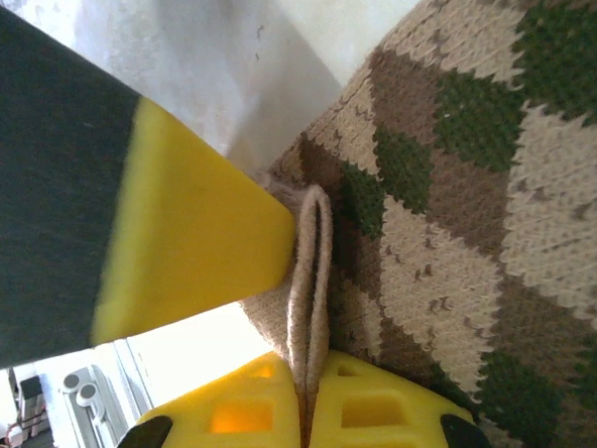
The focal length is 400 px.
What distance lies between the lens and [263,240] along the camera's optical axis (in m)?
0.072

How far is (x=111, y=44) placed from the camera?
0.178 m

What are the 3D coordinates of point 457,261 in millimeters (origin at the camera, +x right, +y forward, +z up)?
(25, 63, -6)

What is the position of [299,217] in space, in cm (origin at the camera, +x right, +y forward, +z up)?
(0.0, 8.2, 0.1)

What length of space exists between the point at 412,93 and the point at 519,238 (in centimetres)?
2.8

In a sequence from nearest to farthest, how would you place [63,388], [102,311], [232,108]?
[102,311] → [232,108] → [63,388]

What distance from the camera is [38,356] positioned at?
52 millimetres

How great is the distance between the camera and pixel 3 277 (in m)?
0.050

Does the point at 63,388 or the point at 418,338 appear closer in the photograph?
the point at 418,338

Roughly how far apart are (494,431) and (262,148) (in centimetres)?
8.4

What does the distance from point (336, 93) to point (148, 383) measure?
209 millimetres

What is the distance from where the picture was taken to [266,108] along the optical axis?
0.108 m

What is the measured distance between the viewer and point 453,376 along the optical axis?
67 millimetres

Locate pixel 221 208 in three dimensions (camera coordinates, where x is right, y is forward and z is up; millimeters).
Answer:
(-12, 62, 2)

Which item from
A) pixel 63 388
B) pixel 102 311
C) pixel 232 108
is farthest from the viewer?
pixel 63 388

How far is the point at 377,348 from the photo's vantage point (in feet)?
0.257

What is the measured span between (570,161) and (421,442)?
0.043 metres

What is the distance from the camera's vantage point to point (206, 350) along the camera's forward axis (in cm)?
16.3

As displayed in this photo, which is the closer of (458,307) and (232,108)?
(458,307)

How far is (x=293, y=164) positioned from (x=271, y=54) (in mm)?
32

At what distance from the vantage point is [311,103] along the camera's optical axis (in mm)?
95

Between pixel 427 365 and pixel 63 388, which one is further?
pixel 63 388
